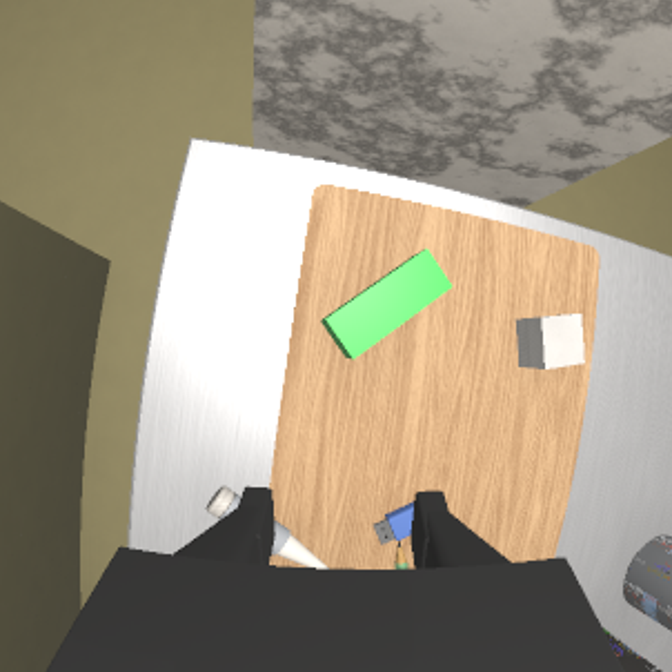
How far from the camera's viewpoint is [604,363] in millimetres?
303

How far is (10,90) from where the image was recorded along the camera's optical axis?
1016 mm

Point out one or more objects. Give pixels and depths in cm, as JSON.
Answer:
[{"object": "plug", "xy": [394, 524], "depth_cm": 26.8}, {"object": "marker", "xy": [283, 537], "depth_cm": 25.1}, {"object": "block", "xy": [386, 303], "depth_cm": 25.4}]

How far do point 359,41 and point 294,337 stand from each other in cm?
38.0

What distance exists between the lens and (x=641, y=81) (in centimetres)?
40.5

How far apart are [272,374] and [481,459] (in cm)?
13.9

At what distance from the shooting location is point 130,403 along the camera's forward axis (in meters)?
1.082

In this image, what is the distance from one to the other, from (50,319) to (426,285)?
0.773 m

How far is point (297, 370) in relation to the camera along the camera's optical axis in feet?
0.882

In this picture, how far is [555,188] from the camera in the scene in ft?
2.512

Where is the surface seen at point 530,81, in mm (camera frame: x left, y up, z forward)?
(-225, 291, 472)

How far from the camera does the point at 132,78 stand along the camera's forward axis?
3.531 feet

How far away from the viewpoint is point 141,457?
0.255 metres

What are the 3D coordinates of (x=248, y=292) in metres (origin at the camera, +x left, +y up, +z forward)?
(0.049, 0.024, 0.265)
